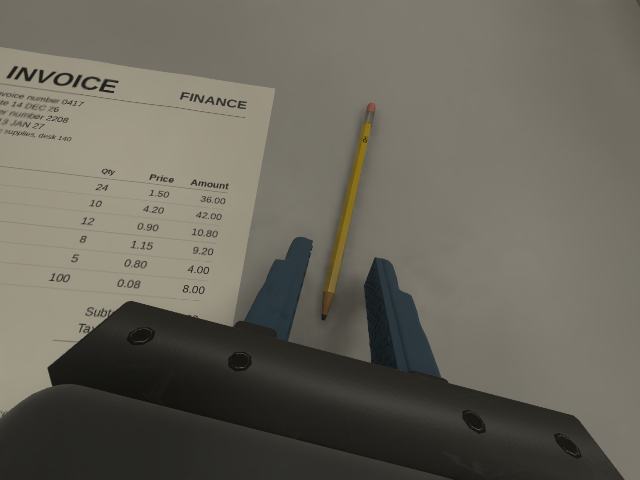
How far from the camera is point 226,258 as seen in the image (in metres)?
0.166

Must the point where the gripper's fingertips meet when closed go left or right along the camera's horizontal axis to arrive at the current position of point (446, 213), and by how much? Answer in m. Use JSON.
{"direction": "right", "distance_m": 0.081}

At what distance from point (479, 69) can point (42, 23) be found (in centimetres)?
38.2

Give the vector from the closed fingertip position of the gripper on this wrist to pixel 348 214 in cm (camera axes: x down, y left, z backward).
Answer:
(-3.0, -0.8, -2.7)

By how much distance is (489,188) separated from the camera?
0.688 feet

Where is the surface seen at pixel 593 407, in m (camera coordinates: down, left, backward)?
(0.098, -0.160, -0.158)

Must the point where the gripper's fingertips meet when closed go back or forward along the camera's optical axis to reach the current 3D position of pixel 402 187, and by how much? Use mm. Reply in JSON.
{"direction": "forward", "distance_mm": 49}

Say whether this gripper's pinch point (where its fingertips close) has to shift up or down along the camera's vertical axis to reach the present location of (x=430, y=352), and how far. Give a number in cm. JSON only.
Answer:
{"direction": "down", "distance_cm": 2.5}

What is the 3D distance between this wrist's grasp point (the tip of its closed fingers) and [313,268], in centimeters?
2.4

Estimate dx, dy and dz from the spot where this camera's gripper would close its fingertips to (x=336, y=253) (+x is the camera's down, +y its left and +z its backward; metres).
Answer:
(-0.005, 0.001, -0.016)

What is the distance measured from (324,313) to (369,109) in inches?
6.41

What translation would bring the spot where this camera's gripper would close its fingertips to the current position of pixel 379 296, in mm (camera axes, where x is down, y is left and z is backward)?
(11, -15, 35)

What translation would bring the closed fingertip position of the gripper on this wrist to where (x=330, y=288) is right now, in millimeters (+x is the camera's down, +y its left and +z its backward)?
(15, 5, -7)

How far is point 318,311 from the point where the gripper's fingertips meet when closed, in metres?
0.033

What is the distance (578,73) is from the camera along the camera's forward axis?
0.916 feet

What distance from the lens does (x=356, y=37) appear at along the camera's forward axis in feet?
0.851

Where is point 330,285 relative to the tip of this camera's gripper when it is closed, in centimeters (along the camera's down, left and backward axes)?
(1.4, 0.5, -0.8)

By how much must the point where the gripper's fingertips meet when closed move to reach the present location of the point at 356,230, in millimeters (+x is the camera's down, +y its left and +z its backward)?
(-19, -14, -31)

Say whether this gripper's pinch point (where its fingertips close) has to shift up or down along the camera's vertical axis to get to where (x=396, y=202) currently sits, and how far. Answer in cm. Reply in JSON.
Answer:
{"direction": "up", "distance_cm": 4.0}
